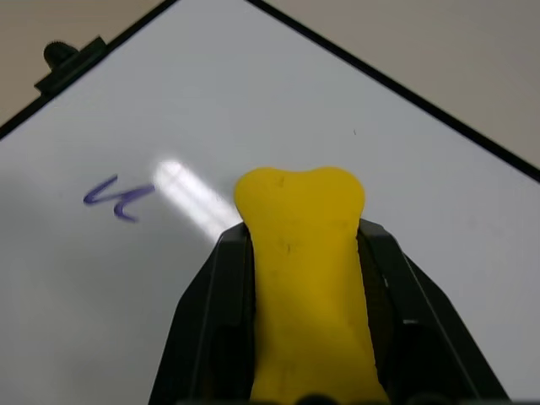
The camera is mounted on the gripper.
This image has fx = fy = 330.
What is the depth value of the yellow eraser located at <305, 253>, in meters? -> about 0.081 meters
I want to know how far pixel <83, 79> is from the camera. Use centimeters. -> about 12.9 centimeters
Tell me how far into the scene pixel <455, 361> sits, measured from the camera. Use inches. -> about 2.2 inches
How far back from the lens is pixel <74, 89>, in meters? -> about 0.128 meters
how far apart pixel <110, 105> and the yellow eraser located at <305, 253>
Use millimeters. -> about 95 millimeters
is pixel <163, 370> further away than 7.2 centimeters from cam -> nope
